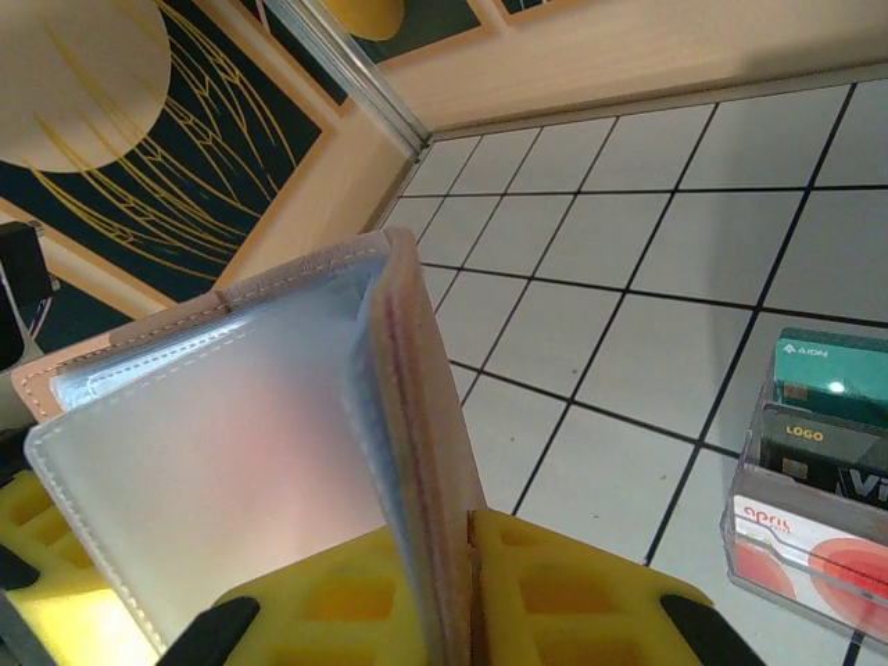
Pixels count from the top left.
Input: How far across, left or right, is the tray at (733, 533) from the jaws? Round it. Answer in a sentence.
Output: The side-to-side move that centers the gripper on the tray is 0.14 metres right.
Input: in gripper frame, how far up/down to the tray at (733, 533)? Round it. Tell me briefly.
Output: Shift 0.13 metres down.
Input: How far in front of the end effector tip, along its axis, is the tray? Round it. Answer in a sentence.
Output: Along the gripper's pointing direction, the tray lies ahead of the fingertips by 0.13 metres.
